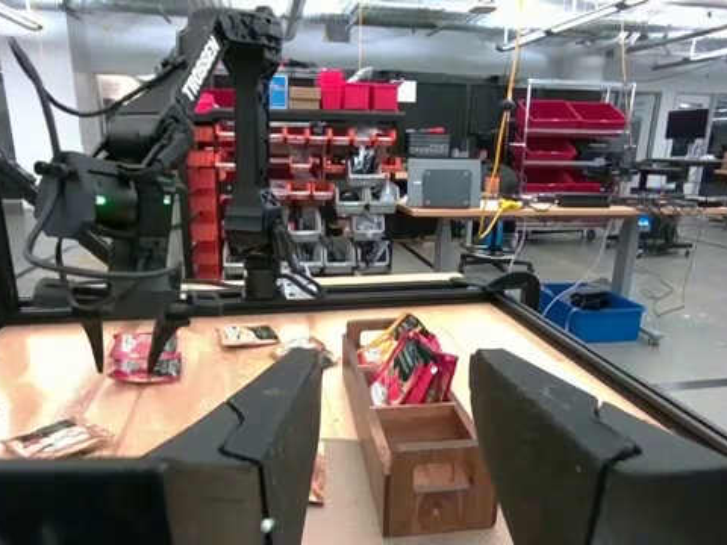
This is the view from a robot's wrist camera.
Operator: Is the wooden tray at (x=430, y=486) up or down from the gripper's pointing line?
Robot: The gripper should go down.
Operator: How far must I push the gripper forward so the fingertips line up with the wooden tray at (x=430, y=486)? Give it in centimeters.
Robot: 16 centimeters from the fingertips.
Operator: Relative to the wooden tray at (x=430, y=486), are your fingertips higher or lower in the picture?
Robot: In the picture, the fingertips appear higher than the wooden tray at (x=430, y=486).
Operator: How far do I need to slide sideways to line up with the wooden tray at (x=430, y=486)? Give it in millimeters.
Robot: Approximately 45 millimeters to the right.
